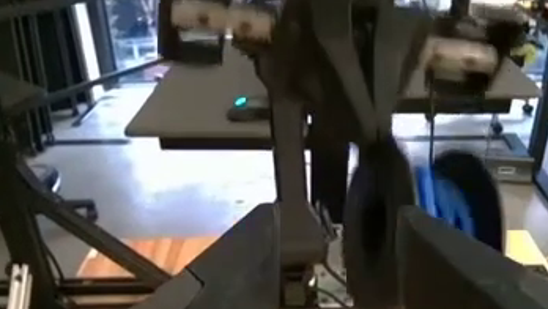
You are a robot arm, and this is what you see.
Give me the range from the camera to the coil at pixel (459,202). 0.6 feet
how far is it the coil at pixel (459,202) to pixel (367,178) 0.1 feet
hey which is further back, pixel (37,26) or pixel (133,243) pixel (37,26)
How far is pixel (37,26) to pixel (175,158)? 3.4 feet
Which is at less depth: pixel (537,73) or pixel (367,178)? pixel (367,178)
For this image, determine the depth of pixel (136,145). 9.9 feet
